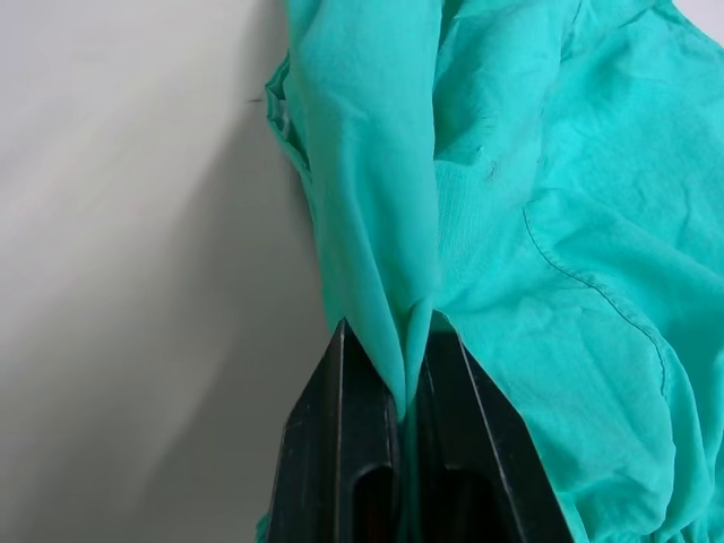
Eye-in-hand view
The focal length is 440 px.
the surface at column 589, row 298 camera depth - 0.124 m.
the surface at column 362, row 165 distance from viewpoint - 0.073 m.
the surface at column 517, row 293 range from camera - 0.120 m.
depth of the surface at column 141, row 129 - 0.141 m.
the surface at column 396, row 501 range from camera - 0.060 m.
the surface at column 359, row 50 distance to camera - 0.078 m.
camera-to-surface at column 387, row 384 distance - 0.065 m.
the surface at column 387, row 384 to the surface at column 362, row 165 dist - 0.035 m.
